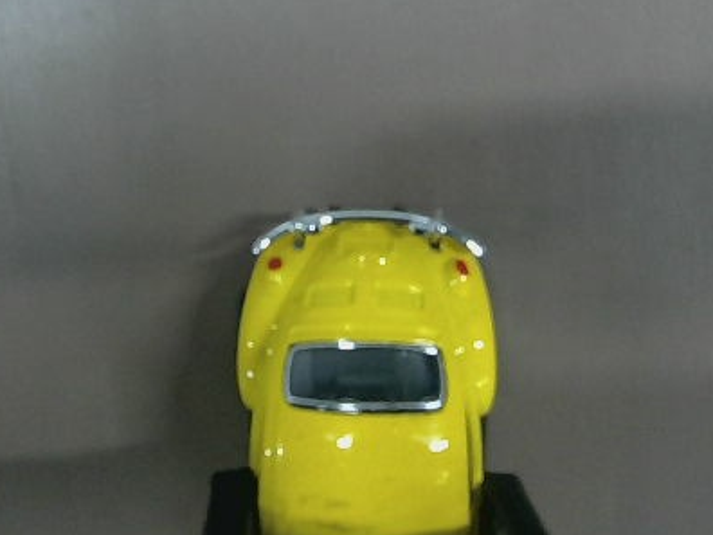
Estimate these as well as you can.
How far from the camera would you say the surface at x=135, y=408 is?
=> 17.5 centimetres
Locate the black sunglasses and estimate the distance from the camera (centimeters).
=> I can't find the black sunglasses in this picture.
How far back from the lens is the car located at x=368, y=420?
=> 13.3 centimetres
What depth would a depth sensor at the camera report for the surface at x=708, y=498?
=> 17.9 centimetres
